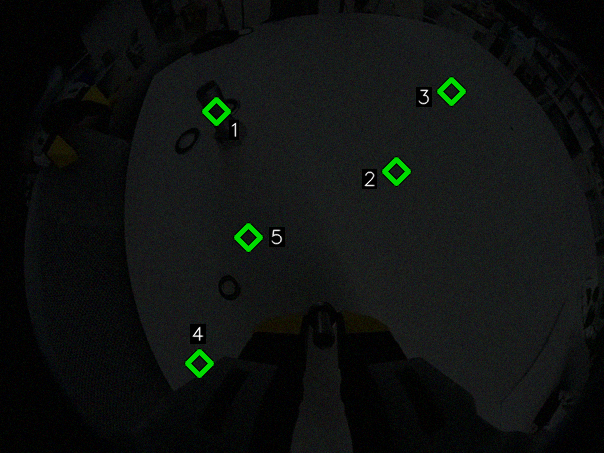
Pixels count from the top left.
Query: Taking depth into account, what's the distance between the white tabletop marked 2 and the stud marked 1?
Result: About 16.0 centimetres
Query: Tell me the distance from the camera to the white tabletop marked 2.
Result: About 15.8 centimetres
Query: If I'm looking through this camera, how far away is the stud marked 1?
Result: About 12.9 centimetres
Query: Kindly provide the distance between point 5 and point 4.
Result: About 12.3 centimetres
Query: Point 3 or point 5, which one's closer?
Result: Point 5
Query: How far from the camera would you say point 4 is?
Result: About 11.8 centimetres
